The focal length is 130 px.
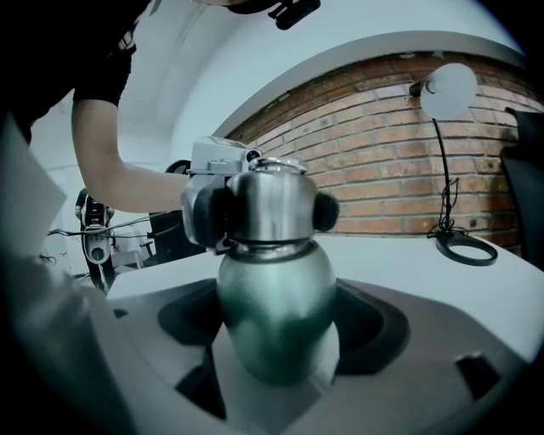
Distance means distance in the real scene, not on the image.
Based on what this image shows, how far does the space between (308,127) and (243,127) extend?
1.609 feet

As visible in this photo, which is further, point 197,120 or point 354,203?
point 197,120

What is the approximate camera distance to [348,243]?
369mm

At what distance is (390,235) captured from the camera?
0.335 m

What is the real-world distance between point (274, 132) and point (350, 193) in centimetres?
48.1

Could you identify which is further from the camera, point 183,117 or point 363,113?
point 183,117

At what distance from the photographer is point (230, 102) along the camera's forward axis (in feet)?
1.968

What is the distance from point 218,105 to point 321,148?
0.816 meters

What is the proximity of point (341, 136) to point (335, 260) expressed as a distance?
0.435 metres

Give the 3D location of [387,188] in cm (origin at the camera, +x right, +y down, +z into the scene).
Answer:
(36.1, -8.9, 33.3)

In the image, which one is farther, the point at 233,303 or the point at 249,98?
the point at 249,98

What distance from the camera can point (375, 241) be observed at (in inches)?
13.26

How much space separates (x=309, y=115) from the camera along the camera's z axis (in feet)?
1.540

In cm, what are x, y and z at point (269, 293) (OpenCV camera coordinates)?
(-0.3, 3.4, 5.2)

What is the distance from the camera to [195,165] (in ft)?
0.401

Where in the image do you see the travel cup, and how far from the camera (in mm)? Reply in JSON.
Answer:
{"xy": [274, 298], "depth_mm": 51}

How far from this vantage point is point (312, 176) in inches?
19.74

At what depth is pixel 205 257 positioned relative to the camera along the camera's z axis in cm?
35.0

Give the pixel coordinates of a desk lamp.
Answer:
(450, 91)
